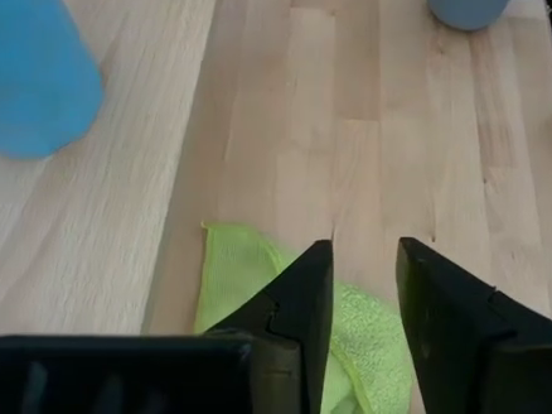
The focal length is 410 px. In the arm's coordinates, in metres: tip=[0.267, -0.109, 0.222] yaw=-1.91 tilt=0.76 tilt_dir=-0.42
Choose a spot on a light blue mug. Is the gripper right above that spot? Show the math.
Light blue mug: pixel (9, 73)
Spot straight below the gripper: (315, 331)
Error right in the image ~ -0.130 m
Error up in the image ~ 0.076 m
Image right, in the arm's axes = (cos(yaw), sin(yaw)) = (cos(-1.91), sin(-1.91)) = (-0.333, -0.943)
Image up, in the arm's axes = (-sin(yaw), cos(yaw)) = (0.943, -0.333)
Move = error right * image right + error up * image up = -0.130 * (-0.333, -0.943) + 0.076 * (0.943, -0.333) = (0.115, 0.097) m
New position = tip + move = (0.267, -0.109) + (0.115, 0.097) = (0.382, -0.012) m
Length of the move = sqrt(0.115**2 + 0.097**2) = 0.150 m
Lined up (within 0.02 m)? 0.150 >= 0.02, so no
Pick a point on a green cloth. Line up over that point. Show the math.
Green cloth: pixel (367, 376)
Spot straight below the gripper: (315, 331)
Error right in the image ~ 0.035 m
Error up in the image ~ -0.032 m
Image right, in the arm's axes = (cos(yaw), sin(yaw)) = (cos(-1.91), sin(-1.91)) = (-0.333, -0.943)
Image up, in the arm's axes = (-sin(yaw), cos(yaw)) = (0.943, -0.333)
Move = error right * image right + error up * image up = 0.035 * (-0.333, -0.943) + (-0.032) * (0.943, -0.333) = (-0.042, -0.022) m
New position = tip + move = (0.267, -0.109) + (-0.042, -0.022) = (0.225, -0.131) m
Length of the move = sqrt((-0.042)**2 + (-0.022)**2) = 0.047 m
Lined up before the move (within 0.02 m)? 0.047 >= 0.02, so no
